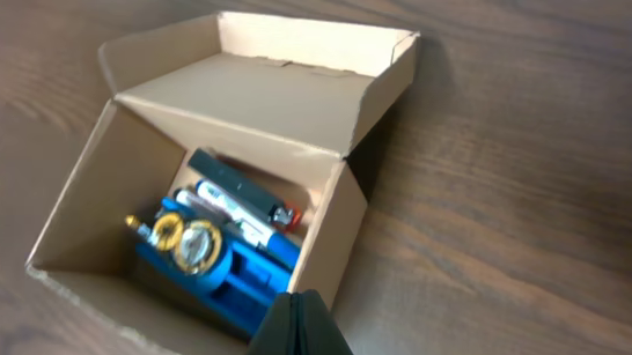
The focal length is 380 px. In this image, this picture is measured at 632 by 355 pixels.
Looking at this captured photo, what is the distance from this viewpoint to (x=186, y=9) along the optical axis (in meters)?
0.438

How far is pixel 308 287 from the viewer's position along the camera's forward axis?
216 mm

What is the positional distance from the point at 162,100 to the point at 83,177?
83 millimetres

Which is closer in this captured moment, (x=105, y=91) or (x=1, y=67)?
(x=105, y=91)

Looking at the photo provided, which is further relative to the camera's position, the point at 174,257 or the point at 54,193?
the point at 54,193

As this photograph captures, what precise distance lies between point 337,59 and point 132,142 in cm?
18.8

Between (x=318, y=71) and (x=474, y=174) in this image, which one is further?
(x=318, y=71)

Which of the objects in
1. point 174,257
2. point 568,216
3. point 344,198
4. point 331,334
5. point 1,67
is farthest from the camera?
point 1,67

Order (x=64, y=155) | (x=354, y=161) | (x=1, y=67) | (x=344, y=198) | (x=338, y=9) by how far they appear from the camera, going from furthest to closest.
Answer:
(x=1, y=67) > (x=64, y=155) > (x=338, y=9) > (x=354, y=161) > (x=344, y=198)

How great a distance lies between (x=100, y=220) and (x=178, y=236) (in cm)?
6.7

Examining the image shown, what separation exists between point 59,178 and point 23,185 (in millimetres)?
55

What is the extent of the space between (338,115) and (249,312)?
0.530 ft

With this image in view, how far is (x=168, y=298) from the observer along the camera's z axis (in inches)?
12.41

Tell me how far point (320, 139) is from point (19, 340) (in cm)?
36.9

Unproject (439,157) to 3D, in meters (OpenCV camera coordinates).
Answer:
(0.097, -0.015, 0.301)

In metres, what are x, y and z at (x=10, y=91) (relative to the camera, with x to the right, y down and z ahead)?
(-0.409, -0.115, 0.481)

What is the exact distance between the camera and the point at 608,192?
26.3 cm

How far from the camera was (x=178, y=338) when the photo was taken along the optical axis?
23.4cm

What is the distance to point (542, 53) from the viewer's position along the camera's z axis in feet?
1.007

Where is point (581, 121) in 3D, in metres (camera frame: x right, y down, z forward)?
(0.195, -0.041, 0.283)

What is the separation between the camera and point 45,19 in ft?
1.682

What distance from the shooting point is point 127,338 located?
321mm

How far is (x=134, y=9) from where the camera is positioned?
46.4cm
